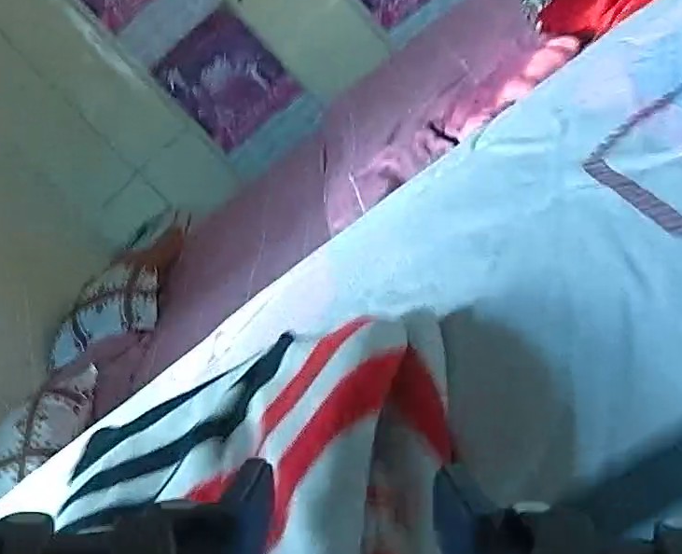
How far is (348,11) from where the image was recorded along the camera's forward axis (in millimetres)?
2387

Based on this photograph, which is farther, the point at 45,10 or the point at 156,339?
the point at 45,10

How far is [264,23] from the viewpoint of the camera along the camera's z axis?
238.5 cm

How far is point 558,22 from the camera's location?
1.14 metres

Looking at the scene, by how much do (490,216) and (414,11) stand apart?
2267mm

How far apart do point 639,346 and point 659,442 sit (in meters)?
0.04

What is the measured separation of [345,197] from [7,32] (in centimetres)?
178.5

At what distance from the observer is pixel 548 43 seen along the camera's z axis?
1.12m

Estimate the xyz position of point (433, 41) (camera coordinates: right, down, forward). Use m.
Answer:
(0.241, -0.621, 1.748)

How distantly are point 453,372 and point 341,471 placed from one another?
88 millimetres

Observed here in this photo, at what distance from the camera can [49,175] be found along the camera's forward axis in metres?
2.56

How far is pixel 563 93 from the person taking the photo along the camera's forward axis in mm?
378

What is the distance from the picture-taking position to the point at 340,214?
125.7 cm

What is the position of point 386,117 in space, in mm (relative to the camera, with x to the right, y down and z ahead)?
(98, -344, 1477)

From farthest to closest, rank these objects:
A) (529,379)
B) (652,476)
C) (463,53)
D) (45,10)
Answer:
1. (45,10)
2. (463,53)
3. (529,379)
4. (652,476)

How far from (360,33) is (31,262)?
1405mm

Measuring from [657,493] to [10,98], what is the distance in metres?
2.72

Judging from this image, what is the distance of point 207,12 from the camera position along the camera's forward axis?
235.2cm

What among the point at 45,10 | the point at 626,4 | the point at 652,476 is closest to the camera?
the point at 652,476

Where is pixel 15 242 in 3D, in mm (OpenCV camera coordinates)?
(-1084, -127, 2143)

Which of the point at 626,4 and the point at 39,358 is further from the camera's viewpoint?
the point at 39,358

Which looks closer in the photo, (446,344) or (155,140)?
(446,344)

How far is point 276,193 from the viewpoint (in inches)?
71.96
